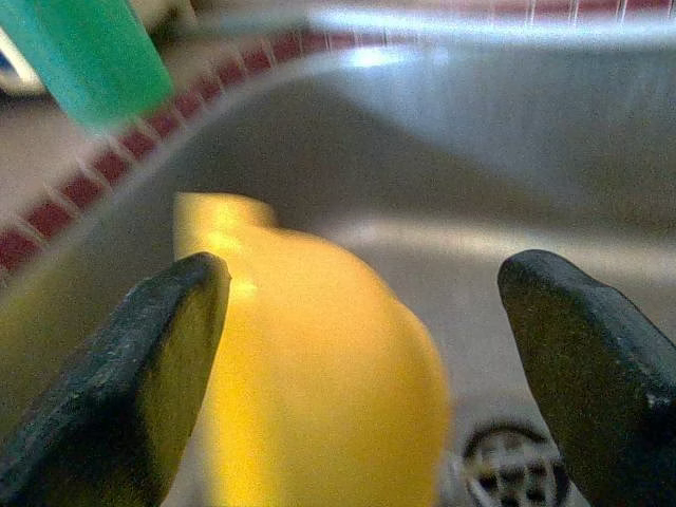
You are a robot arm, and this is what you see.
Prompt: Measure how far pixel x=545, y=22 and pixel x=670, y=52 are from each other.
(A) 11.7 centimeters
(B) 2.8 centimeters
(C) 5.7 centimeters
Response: (C)

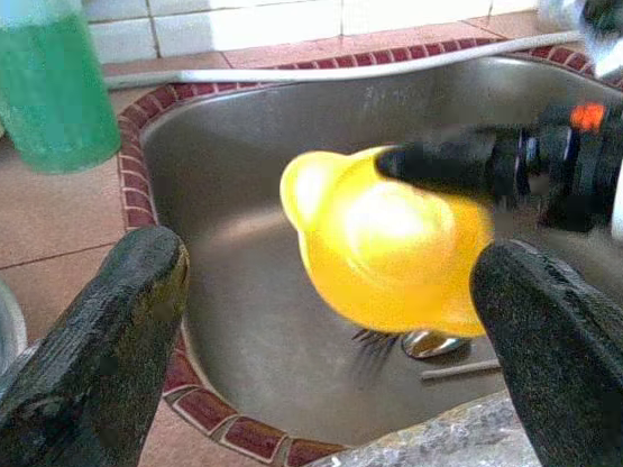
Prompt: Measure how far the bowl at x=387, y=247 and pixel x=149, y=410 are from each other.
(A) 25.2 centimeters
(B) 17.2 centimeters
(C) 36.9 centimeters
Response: (B)

